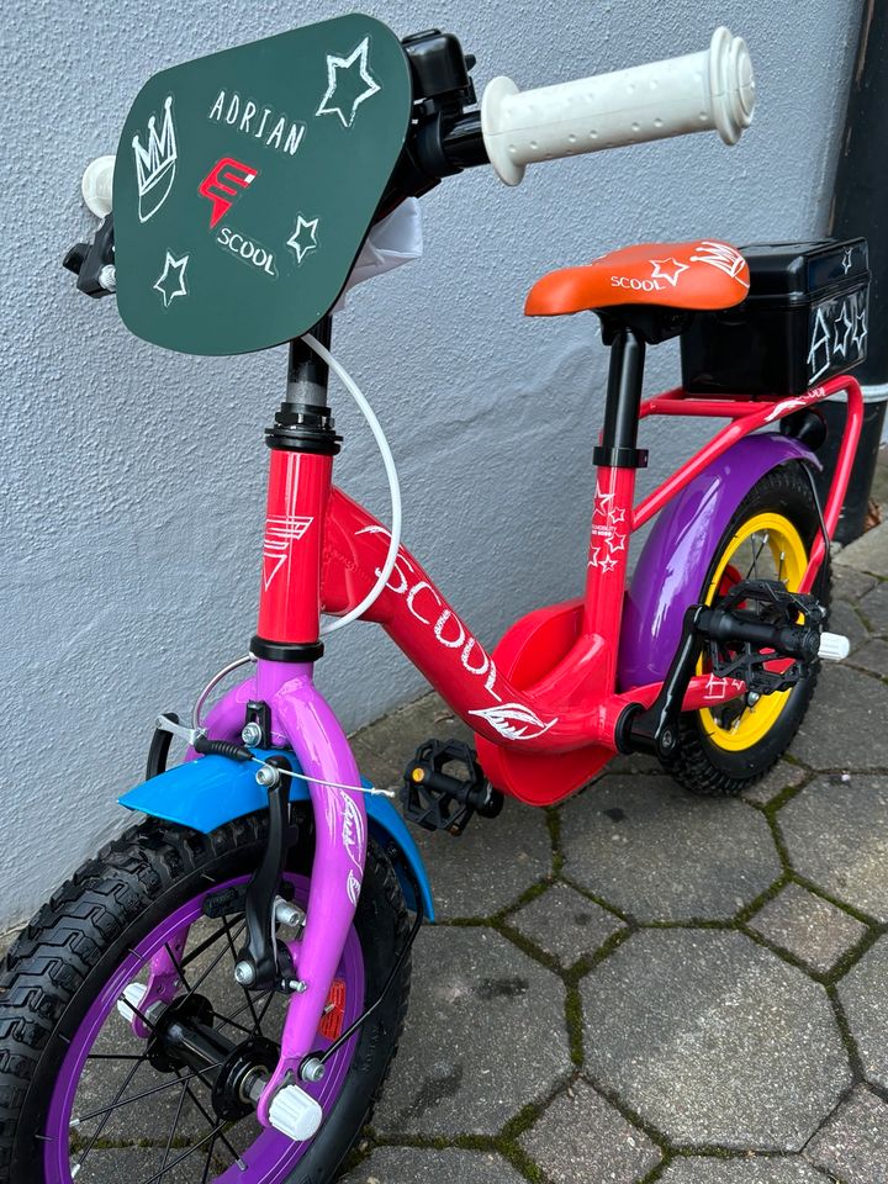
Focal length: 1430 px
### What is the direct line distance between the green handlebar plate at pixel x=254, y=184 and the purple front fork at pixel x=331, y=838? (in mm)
323 millimeters

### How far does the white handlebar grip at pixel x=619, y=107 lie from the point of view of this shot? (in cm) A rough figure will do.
58 centimeters

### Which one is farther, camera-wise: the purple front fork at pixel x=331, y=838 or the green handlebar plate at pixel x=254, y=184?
the purple front fork

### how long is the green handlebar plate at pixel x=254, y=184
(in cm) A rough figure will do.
17 centimeters

